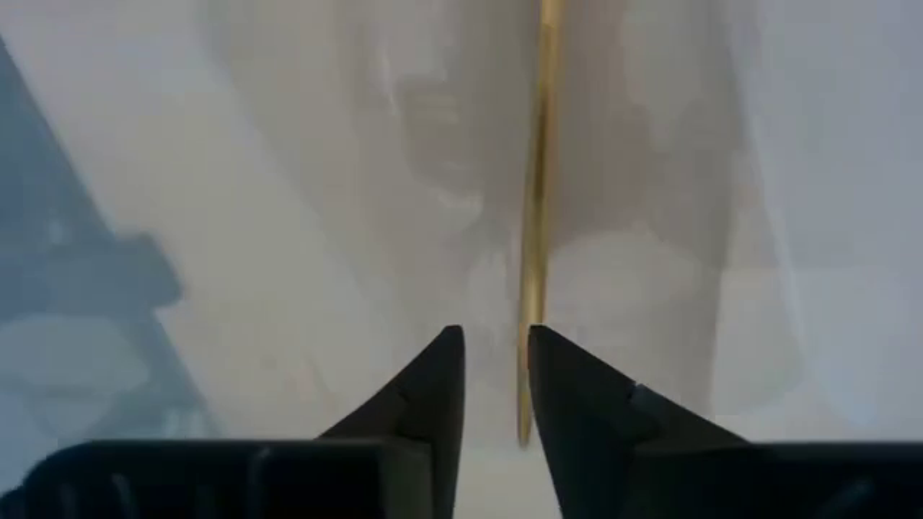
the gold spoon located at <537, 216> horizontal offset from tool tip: right 11 millimetres
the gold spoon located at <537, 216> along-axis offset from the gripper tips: 25 millimetres
